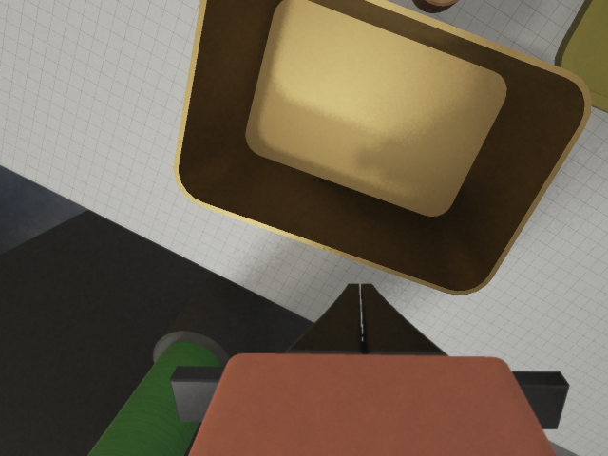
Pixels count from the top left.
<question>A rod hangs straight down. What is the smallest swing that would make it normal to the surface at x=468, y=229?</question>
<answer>~90°</answer>
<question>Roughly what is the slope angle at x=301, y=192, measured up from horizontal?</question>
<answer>~90°</answer>
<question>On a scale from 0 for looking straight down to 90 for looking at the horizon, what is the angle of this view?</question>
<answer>~26°</answer>
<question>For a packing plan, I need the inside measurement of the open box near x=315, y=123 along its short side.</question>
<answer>~125 millimetres</answer>
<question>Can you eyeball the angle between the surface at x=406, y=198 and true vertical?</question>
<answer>~90°</answer>
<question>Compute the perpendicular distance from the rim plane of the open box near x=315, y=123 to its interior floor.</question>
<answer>~121 millimetres</answer>
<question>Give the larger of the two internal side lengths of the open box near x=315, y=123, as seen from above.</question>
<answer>~189 millimetres</answer>
